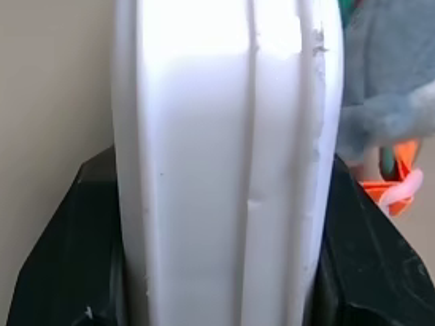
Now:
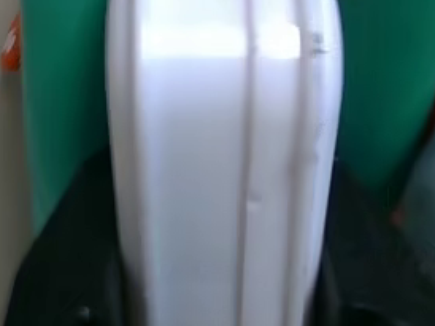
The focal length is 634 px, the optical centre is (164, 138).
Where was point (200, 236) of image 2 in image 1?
moved
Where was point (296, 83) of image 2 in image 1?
moved
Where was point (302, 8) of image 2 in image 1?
moved
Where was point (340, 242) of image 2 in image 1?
on the gripper
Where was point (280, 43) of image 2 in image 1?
moved
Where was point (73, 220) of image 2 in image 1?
on the gripper
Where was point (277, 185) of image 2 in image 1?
moved
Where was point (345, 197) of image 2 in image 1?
on the gripper
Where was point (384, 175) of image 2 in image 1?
hidden
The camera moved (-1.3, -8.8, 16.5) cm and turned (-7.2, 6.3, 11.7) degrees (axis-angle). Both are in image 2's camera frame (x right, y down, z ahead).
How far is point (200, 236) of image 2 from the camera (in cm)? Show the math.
Same point in image 1: it moved, so can't triangulate
Depth by eye ≈ 8.4 cm
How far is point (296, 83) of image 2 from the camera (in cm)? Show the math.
Same point in image 1: it moved, so can't triangulate
Depth by eye ≈ 7.5 cm
